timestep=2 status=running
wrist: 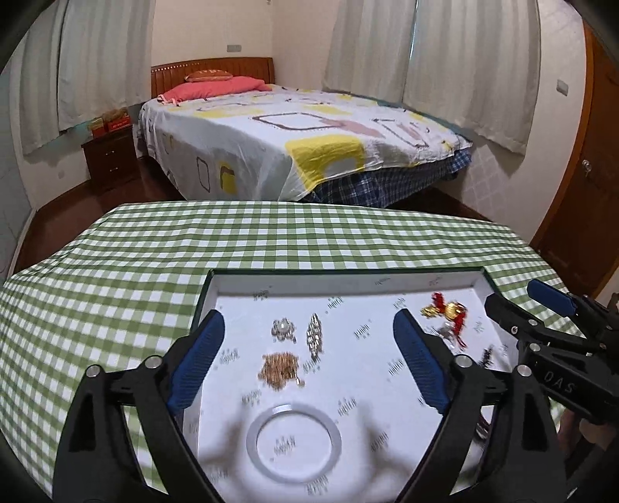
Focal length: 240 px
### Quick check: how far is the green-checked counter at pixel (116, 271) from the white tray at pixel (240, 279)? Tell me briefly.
About 190mm.

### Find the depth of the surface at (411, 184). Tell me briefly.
The camera is 841mm from the surface at (411, 184).

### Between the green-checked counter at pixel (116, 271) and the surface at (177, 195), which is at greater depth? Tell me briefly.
The surface at (177, 195) is deeper.

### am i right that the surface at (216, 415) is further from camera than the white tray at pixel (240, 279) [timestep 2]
no

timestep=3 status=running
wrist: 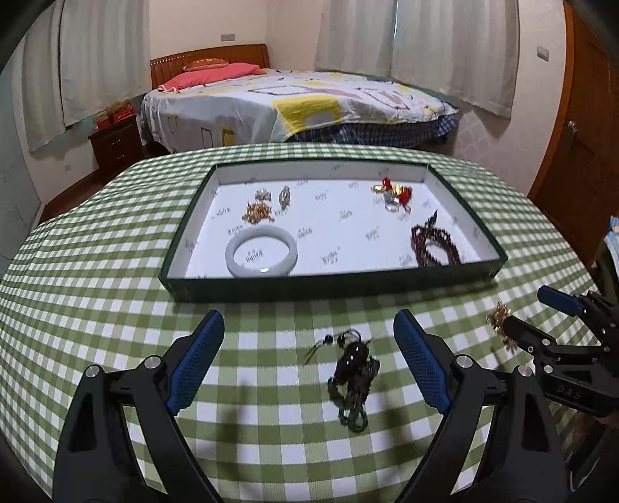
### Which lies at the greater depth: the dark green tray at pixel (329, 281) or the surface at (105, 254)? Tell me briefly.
I'd go with the surface at (105, 254).

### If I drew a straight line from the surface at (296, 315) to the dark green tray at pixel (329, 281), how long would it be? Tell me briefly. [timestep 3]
About 39mm.

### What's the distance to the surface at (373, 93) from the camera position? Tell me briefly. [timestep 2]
It's roughly 1458mm from the lens.

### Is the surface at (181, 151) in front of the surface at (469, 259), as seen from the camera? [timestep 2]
no

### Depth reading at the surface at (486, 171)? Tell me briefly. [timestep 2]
1199mm from the camera.

